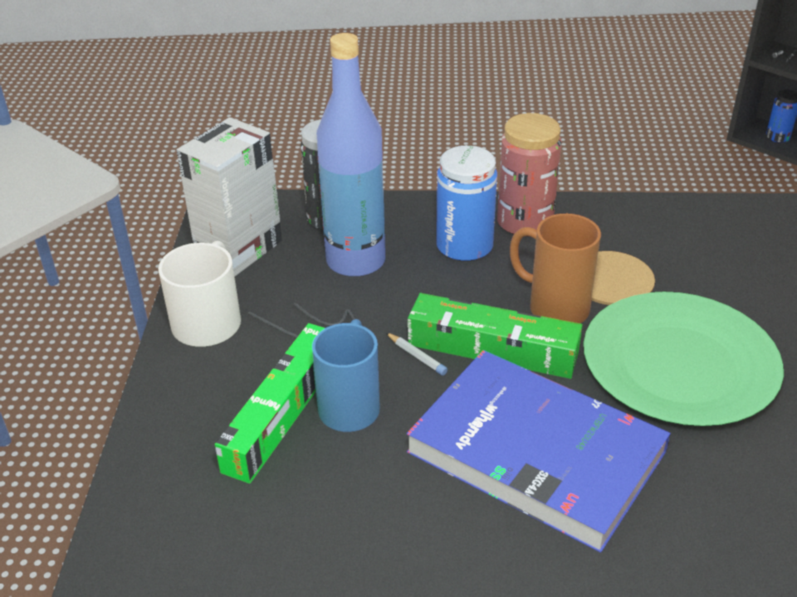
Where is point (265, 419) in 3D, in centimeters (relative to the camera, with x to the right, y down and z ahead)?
(-13.4, 12.2, 100.9)

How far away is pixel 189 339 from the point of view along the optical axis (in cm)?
115.6

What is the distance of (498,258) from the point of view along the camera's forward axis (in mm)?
1280

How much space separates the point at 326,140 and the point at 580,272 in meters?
0.33

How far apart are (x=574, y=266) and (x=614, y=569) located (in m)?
0.35

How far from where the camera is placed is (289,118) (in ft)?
10.31

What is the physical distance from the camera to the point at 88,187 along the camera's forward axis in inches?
79.65

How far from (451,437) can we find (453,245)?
0.33 meters

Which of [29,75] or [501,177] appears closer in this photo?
[501,177]

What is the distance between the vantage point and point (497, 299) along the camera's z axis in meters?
1.22

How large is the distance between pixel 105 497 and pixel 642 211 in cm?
78.6

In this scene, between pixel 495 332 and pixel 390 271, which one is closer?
pixel 495 332

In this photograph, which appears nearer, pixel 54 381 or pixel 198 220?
pixel 198 220

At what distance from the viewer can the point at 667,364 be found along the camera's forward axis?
3.674 ft

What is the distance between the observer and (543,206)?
128.2 cm

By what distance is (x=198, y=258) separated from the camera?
3.861 feet

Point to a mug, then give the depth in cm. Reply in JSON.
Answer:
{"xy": [347, 384], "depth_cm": 101.0}

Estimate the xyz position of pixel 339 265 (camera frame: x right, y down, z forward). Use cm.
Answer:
(-7.3, -4.1, 125.2)

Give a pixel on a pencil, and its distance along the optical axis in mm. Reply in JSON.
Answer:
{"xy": [418, 354], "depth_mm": 1131}
